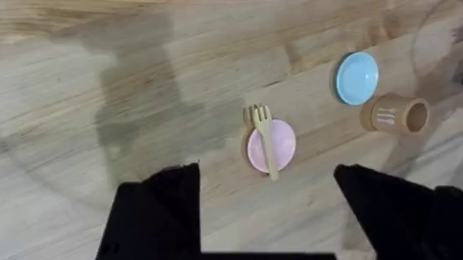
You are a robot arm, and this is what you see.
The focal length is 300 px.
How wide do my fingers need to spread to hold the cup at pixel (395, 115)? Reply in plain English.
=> The real width of the cup at pixel (395, 115) is roughly 0.064 m.
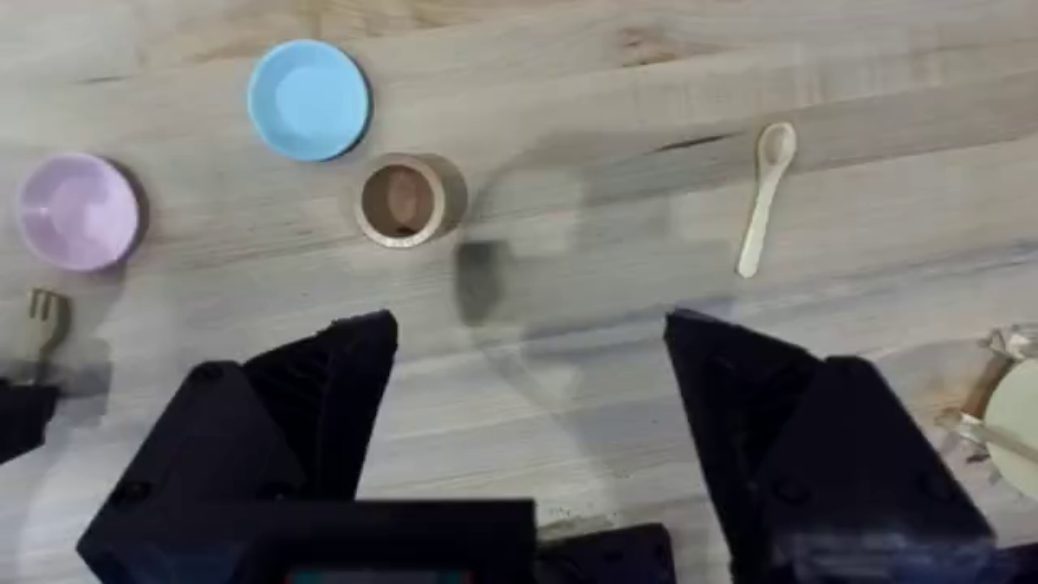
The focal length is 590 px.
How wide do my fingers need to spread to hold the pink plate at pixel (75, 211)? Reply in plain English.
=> The real width of the pink plate at pixel (75, 211) is roughly 0.083 m.
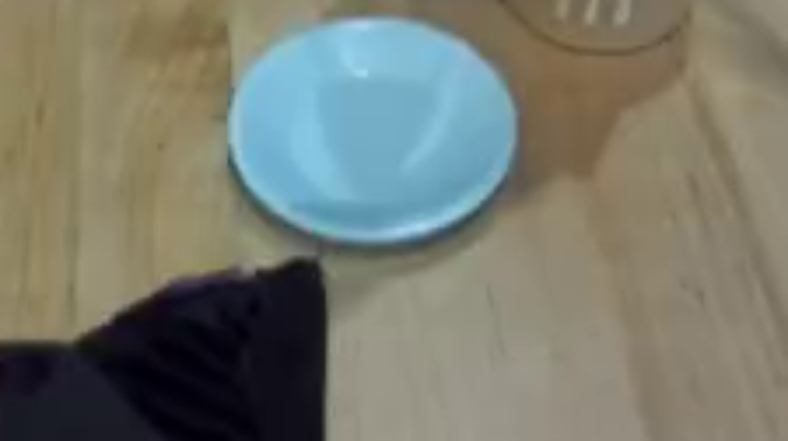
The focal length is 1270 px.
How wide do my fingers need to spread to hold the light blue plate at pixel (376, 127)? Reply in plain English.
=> The real width of the light blue plate at pixel (376, 127) is roughly 0.080 m.
